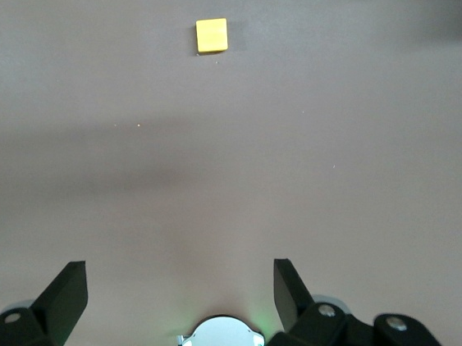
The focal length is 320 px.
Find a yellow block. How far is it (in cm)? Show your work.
Location: (211, 30)
Edge pixels: (211, 19), (213, 51)
Size in pixels = sqrt((213 - 211)^2 + (51 - 19)^2) = 32 px
Real size: about 5.1 cm
Depth = focal length * real size / size in pixels = 320 * 5.1 / 32 = 51.0 cm
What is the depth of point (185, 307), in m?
0.717
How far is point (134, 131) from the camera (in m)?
0.616
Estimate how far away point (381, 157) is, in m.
0.621
